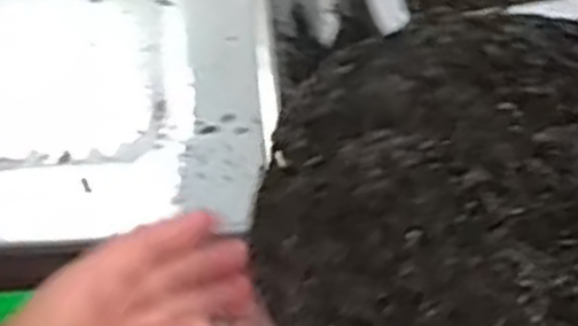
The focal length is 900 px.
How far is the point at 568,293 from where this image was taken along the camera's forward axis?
1.337 ft

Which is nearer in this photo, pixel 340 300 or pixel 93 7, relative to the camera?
pixel 340 300

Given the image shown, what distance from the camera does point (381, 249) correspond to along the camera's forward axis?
41.6 centimetres

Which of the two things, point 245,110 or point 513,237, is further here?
point 245,110

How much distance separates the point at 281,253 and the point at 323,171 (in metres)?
0.04

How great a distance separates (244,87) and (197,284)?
0.16 meters

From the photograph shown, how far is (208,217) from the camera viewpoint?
1.482ft

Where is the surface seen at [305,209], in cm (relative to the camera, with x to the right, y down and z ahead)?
(0.7, 2.1, 42.1)

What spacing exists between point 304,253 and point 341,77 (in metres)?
0.08

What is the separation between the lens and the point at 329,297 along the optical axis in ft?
1.37

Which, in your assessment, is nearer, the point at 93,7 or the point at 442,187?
the point at 442,187

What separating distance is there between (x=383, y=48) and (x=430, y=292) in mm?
112

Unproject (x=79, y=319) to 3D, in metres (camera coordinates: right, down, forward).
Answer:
(-0.089, 0.067, 0.379)

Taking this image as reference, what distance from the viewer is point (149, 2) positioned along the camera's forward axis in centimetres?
57.5

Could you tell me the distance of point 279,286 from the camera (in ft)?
1.38

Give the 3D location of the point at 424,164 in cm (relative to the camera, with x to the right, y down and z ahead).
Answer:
(6.0, 0.1, 41.6)

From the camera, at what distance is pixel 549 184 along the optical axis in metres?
0.41

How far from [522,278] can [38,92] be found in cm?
30.6

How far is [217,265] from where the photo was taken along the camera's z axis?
458 millimetres

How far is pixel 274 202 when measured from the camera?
423mm
